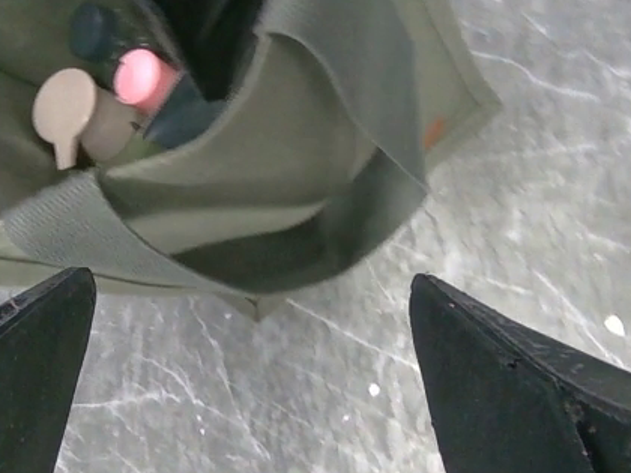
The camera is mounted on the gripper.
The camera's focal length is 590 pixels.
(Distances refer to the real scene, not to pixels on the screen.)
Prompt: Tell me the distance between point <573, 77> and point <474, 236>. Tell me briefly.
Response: 0.129 meters

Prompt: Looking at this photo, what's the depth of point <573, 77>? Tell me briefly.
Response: 0.419 meters or so.

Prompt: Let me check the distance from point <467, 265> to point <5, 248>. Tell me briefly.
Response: Roughly 0.306 meters.

